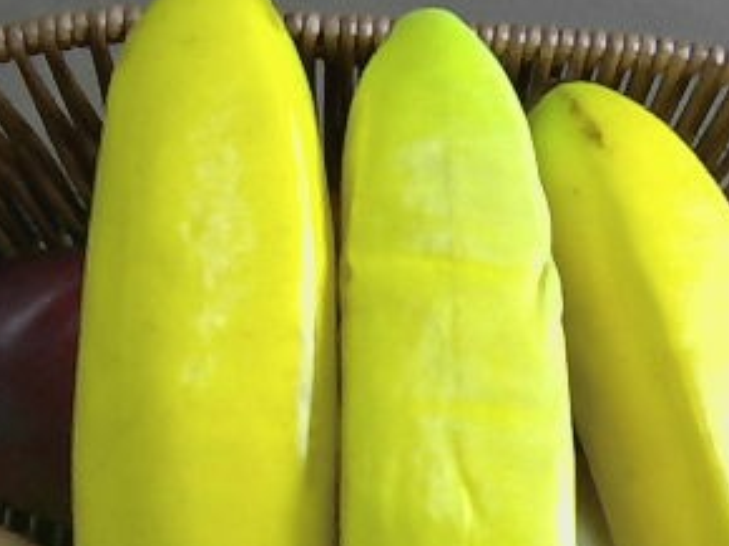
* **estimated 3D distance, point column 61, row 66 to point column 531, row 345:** 117 millimetres
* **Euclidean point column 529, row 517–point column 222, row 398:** 45 millimetres
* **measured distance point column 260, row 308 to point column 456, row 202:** 31 millimetres
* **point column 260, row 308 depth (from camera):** 162 millimetres
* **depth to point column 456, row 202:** 163 millimetres
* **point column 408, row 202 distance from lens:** 164 millimetres
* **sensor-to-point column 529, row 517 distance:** 150 millimetres
